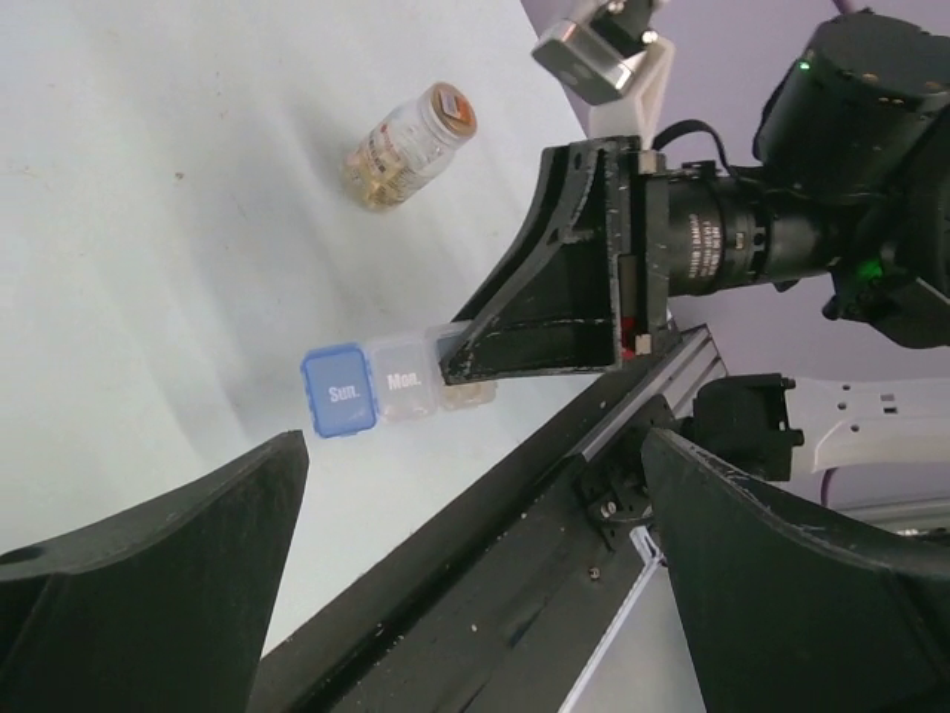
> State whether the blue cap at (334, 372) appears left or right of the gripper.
Left, no doubt.
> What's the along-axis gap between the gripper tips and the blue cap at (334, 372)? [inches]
Approx. 3.1 in.
